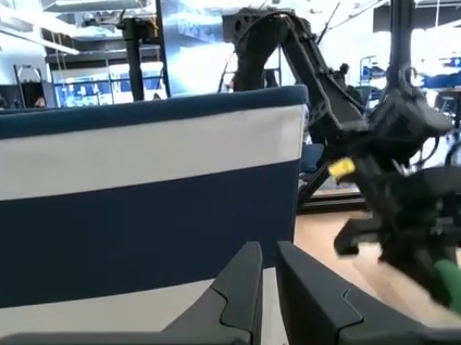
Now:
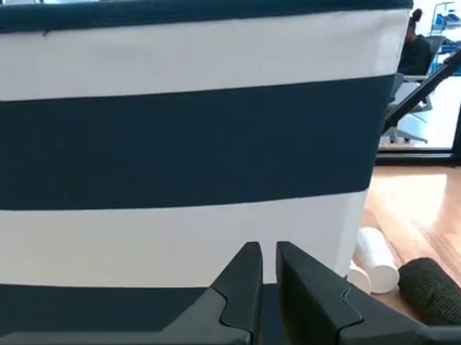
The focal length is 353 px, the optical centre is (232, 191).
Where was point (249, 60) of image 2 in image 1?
[162, 157]
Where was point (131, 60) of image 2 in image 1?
[45, 165]
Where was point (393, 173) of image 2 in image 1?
[335, 219]
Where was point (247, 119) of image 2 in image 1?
[166, 210]
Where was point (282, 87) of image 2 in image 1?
[196, 179]
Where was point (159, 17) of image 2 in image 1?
[71, 126]
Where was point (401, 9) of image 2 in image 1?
[296, 105]
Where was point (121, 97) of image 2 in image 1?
[37, 199]
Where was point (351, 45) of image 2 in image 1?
[255, 138]
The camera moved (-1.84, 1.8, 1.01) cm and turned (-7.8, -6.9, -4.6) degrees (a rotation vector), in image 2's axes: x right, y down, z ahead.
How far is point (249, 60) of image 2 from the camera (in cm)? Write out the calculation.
Match in image 1: (162, 157)
Lens distortion: small
Corrected for the turn = (162, 157) rotated by (7.8, 6.9, 4.6) degrees = (209, 105)
Disparity in y = 105 - 60 = 45 px
Pixels from centre = 105 - 191 = -86 px
Depth = (focal length × move down - pixels from centre × move ahead) / disparity = (353 × 1.8 - (-86) × 1.01) / 45 = (635.4 - (-86.86)) / 45 = 722.26 / 45 = 16.1 cm
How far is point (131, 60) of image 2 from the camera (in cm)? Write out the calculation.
Match in image 1: (45, 165)
Lens distortion: small
Corrected for the turn = (45, 165) rotated by (7.8, 6.9, 4.6) degrees = (98, 106)
Disparity in y = 106 - 60 = 46 px
Pixels from centre = 106 - 191 = -85 px
Depth = (focal length × move down - pixels from centre × move ahead) / disparity = (353 × 1.8 - (-85) × 1.01) / 46 = (635.4 - (-85.85)) / 46 = 721.25 / 46 = 15.7 cm
